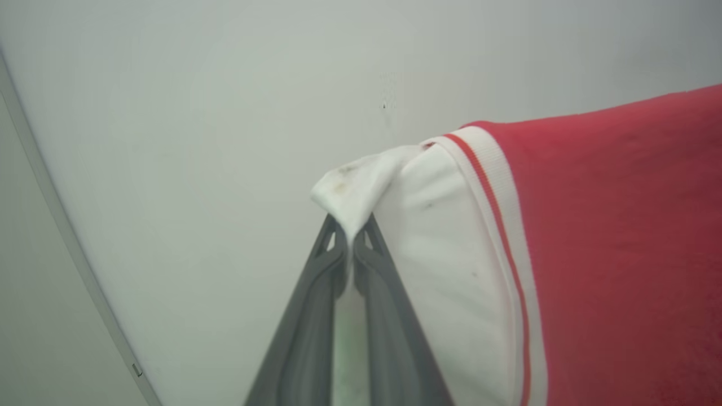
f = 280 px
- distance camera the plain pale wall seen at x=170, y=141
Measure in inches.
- I'd say 23.6in.
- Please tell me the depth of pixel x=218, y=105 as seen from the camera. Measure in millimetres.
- That's 597mm.
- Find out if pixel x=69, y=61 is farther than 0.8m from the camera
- nope
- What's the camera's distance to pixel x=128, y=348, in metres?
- Roughly 0.605m from the viewpoint.
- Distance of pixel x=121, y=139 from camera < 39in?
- yep
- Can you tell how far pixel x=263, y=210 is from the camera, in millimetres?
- Its depth is about 623mm.
